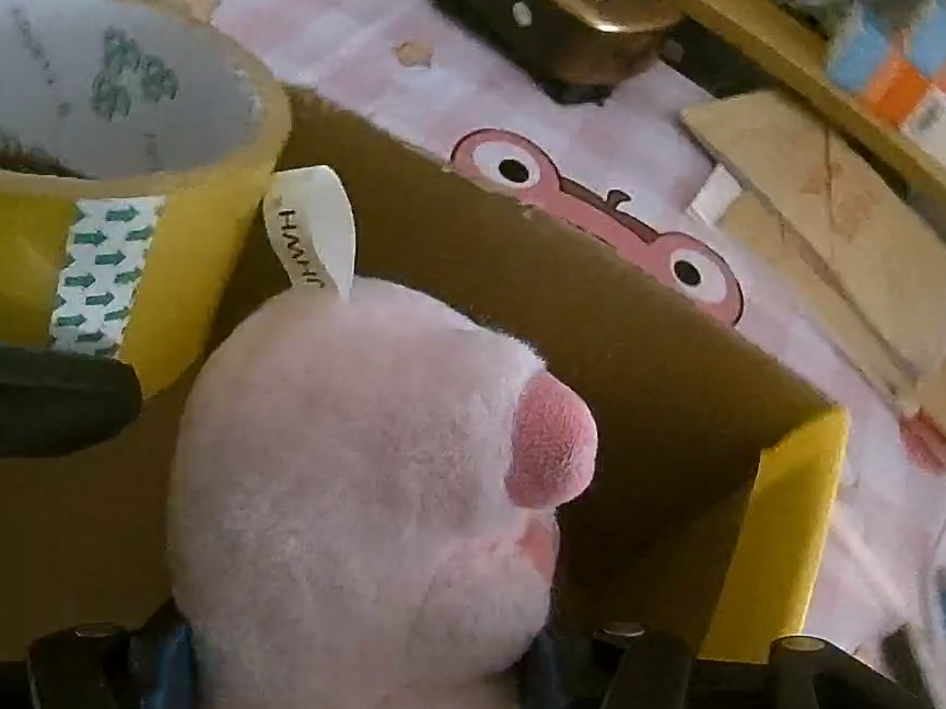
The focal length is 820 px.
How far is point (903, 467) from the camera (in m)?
0.31
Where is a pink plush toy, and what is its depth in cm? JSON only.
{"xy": [378, 457], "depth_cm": 10.2}
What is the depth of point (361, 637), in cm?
10.5
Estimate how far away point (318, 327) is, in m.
0.11
